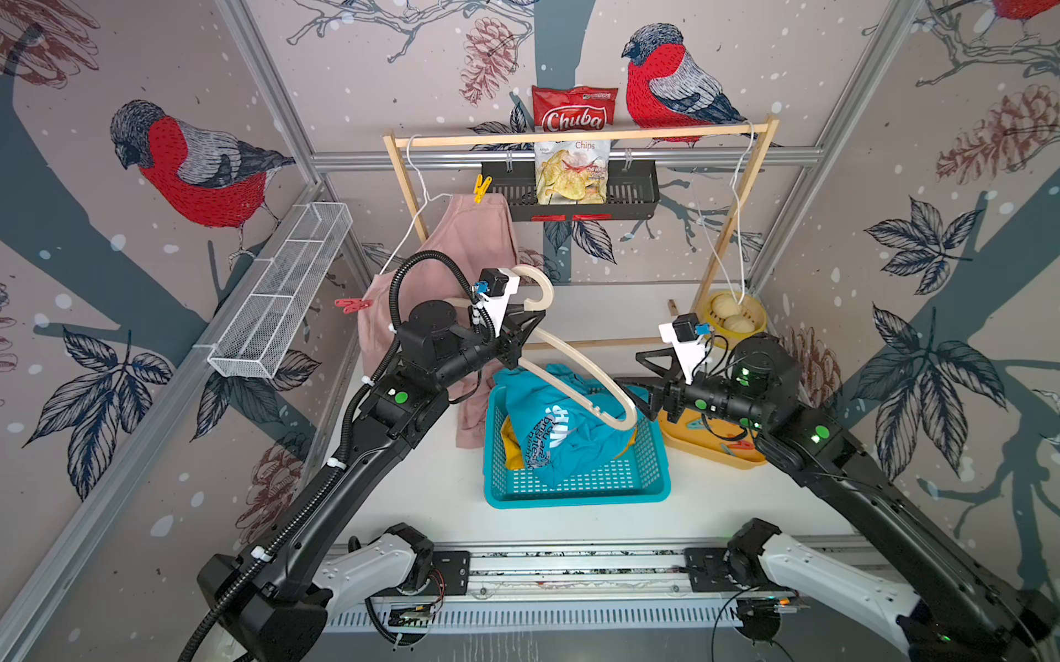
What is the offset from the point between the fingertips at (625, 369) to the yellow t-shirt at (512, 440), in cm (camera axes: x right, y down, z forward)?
-19.6, 17.8, 21.5
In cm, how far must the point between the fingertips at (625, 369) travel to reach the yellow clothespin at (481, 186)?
44.7
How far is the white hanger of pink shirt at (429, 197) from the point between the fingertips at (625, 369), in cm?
43.7
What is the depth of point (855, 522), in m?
0.451
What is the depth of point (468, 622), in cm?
70.8
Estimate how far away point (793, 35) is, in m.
0.783
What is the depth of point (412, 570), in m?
0.643
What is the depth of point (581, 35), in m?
0.796
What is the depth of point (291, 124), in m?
0.864
